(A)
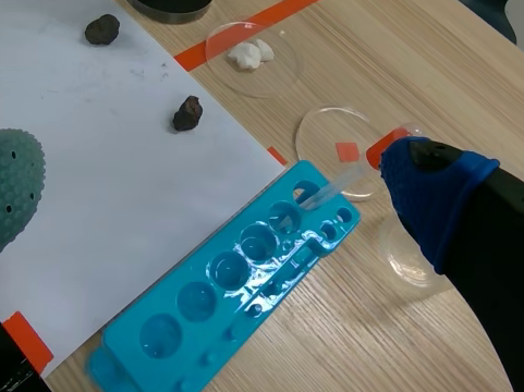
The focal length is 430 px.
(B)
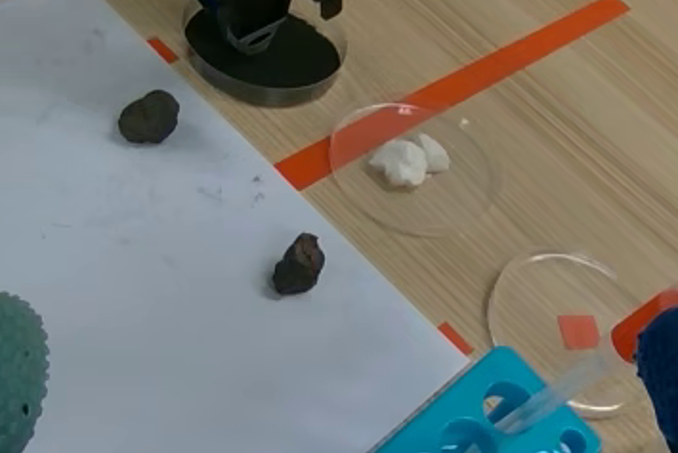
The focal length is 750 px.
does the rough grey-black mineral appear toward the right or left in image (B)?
Left.
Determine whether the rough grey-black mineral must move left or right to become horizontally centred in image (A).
Right.
